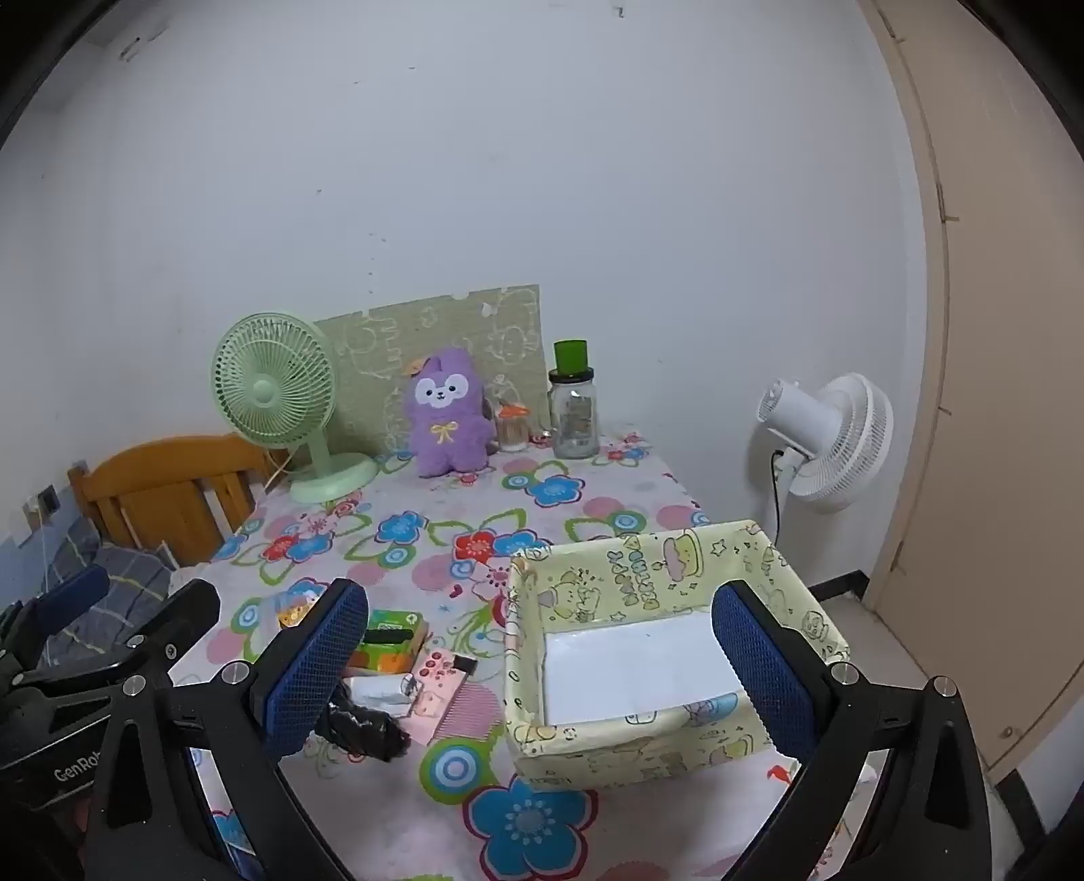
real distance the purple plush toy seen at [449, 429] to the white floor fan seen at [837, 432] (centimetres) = 70.0
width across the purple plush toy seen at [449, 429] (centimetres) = 12.7
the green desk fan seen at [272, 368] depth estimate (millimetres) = 497
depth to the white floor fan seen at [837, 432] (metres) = 0.631
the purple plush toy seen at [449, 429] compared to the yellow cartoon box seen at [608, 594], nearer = yellow cartoon box
